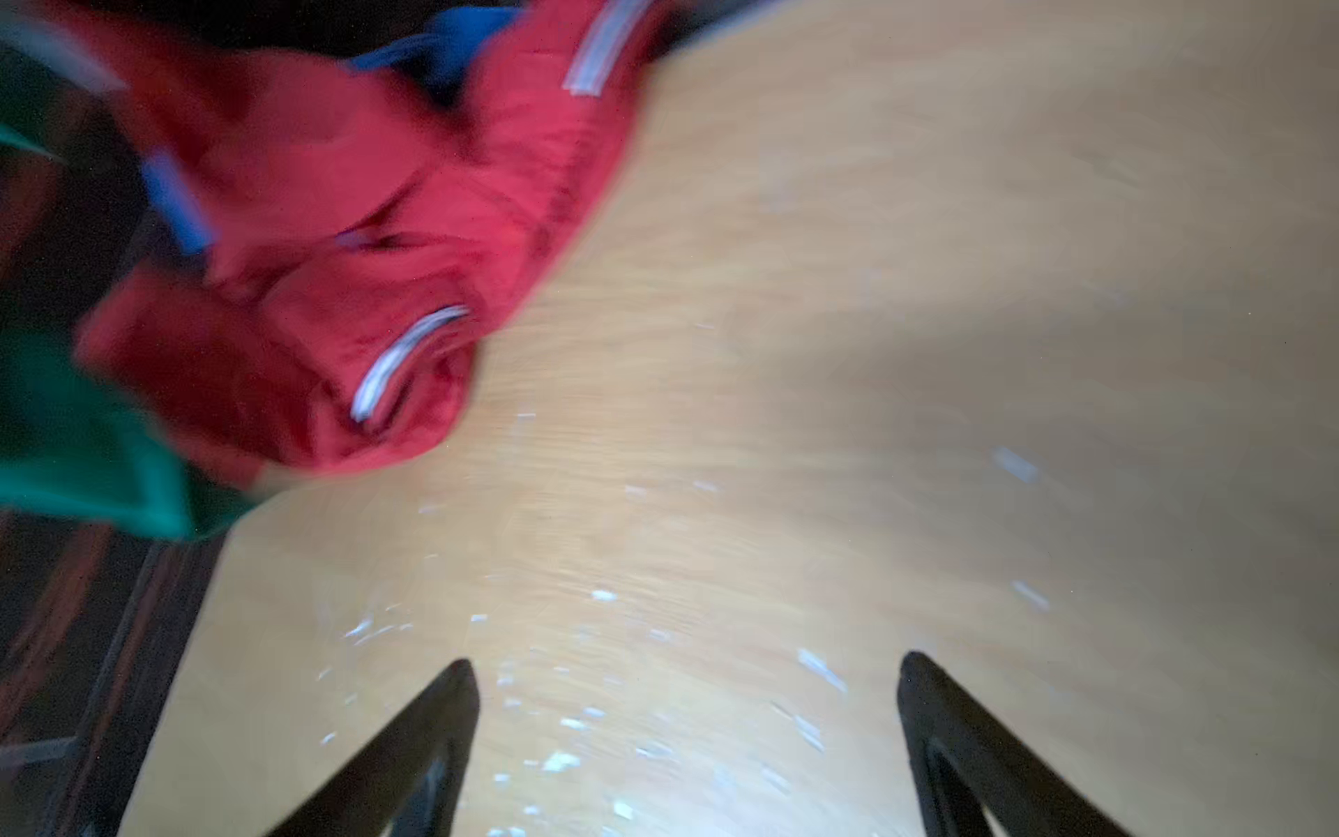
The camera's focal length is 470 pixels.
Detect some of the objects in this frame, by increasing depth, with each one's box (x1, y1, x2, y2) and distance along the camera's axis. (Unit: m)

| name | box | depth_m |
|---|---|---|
| red cloth | [49, 0, 667, 486] | 0.379 |
| blue cloth | [349, 6, 522, 96] | 0.395 |

